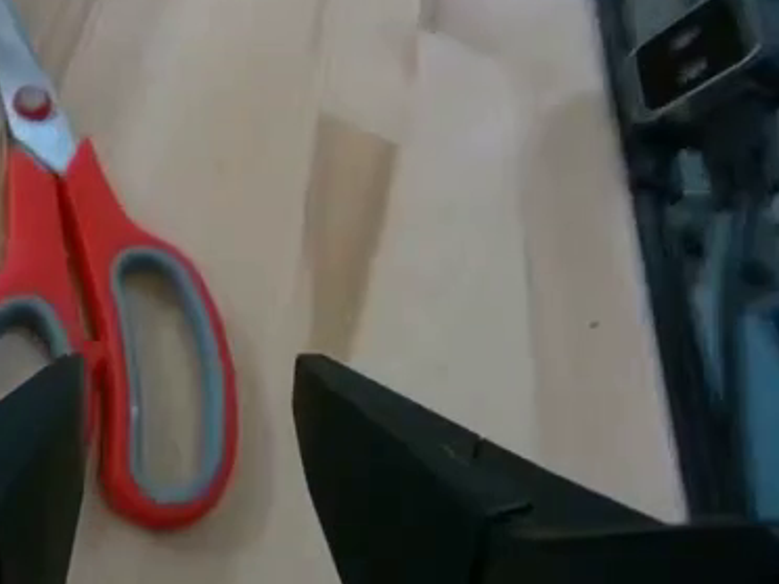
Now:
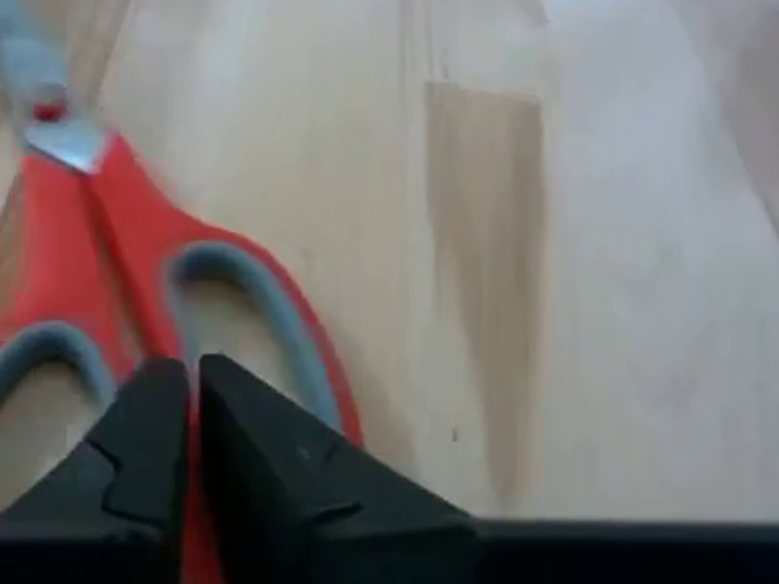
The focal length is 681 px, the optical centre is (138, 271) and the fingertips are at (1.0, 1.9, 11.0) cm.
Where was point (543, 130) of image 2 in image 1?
[394, 170]
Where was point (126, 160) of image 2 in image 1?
[91, 165]
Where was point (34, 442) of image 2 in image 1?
[3, 382]
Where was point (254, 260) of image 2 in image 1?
[181, 267]
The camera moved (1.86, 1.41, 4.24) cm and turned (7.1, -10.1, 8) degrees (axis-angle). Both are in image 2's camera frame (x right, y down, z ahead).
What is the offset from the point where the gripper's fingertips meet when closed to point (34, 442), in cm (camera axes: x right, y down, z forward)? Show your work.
In image 1: (3, 382)
Lens distortion: small
Corrected for the turn = (3, 382) rotated by (-7.1, 10.1, -8) degrees = (145, 478)
Disparity in x = 145 - 34 = 111 px
Pixels from centre = 145 - 138 = 7 px
Depth = (focal length · move right - pixels from centre · move ahead) / disparity = (681 · 1.86 - 7 · 4.24) / 111 = (1266.66 - 29.68) / 111 = 1236.98 / 111 = 11.1 cm
Right of the camera = (x - centre x) · depth / focal length = (34 - 138) · 11.1 / 681 = -1.7 cm
Down from the camera = (y - centre y) · depth / focal length = (442 - 271) · 11.1 / 681 = 2.8 cm
From the fingertips = (right, down, depth) - fingertips = (-1.7, 2.8, 11.1) - (1.0, 1.9, 11.0) = (-2.7, 0.9, 0.1) cm
If I closed now, would that point be between the fingertips? maybe
